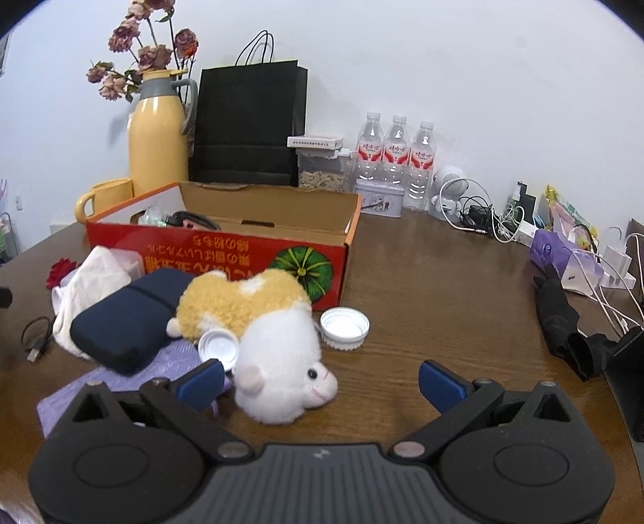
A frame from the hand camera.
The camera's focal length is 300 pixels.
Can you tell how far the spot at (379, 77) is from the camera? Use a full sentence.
The spot at (379, 77) appears at a camera distance of 22.5 in.
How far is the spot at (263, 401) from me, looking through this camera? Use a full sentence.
The spot at (263, 401) appears at a camera distance of 6.2 in.
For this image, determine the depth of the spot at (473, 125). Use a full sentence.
From the lens, the spot at (473, 125) is about 23.0 in away.
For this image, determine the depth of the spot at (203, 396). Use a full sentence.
The depth at the spot at (203, 396) is 4.2 in.
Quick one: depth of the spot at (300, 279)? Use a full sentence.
The distance between the lens and the spot at (300, 279) is 10.7 in.
